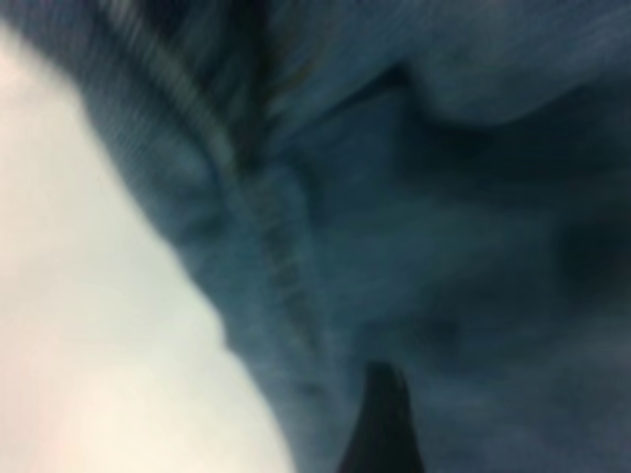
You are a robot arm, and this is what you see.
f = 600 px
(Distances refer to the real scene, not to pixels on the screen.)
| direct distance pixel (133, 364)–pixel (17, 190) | 8.0 cm |
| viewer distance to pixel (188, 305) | 22.7 cm |
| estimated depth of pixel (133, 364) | 23.3 cm |
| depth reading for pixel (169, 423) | 23.4 cm |
